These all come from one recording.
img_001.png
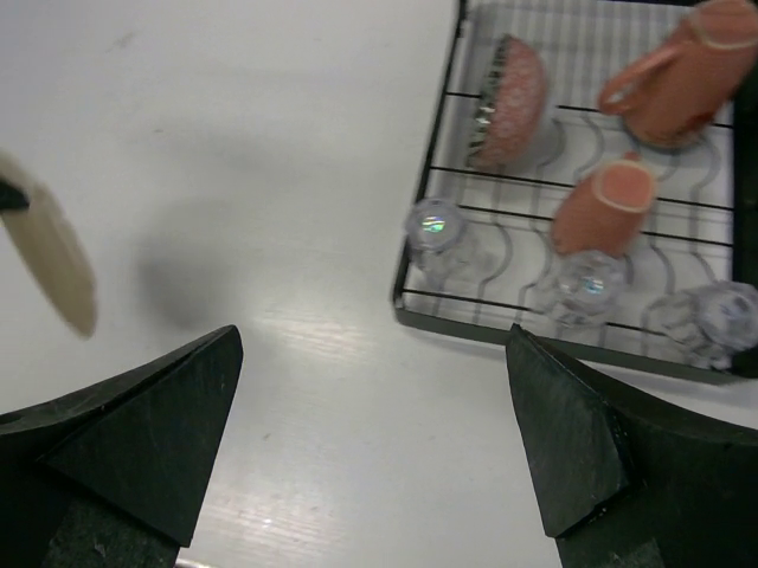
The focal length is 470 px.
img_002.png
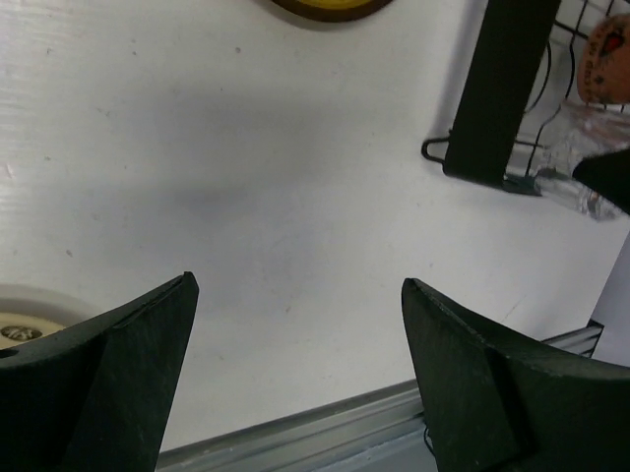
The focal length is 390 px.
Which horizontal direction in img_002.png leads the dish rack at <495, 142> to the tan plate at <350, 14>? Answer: left
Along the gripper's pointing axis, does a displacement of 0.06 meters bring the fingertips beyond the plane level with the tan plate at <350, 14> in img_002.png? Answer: nope
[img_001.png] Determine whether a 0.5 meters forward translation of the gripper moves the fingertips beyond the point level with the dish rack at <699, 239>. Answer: yep
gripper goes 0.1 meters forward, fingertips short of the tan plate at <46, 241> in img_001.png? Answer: yep
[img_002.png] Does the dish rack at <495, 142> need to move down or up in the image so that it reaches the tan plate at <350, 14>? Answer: up
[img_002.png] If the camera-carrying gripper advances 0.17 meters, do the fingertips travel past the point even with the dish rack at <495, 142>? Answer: yep
